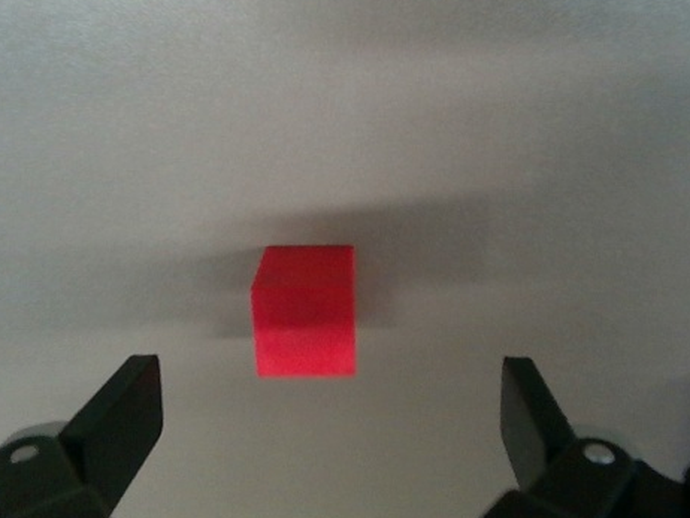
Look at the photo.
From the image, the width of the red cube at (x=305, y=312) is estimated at 3 cm.
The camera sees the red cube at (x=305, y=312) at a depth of 19 cm.
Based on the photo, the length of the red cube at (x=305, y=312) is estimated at 5 cm.
